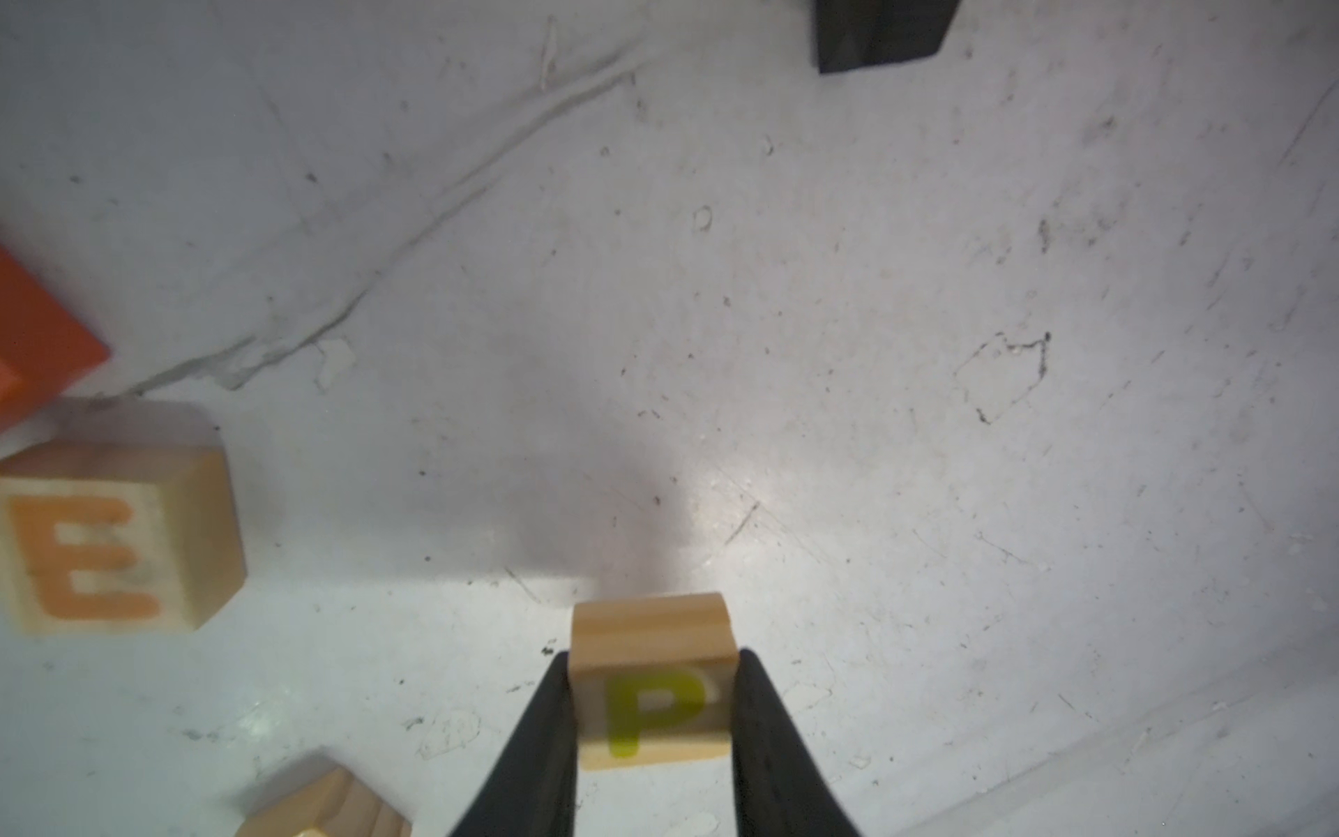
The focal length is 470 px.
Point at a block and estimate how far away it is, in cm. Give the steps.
Position in the image: (118, 518)
Opposite edges: (122, 446), (122, 631)
Apparent size = 631 - 446 = 185 px
Physical size ≈ 3.3 cm
Depth = focal length · physical size / apparent size = 470 · 3.3 / 185 = 8.4 cm
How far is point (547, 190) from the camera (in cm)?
8.8
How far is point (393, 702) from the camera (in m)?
0.118
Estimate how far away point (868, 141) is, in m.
0.094
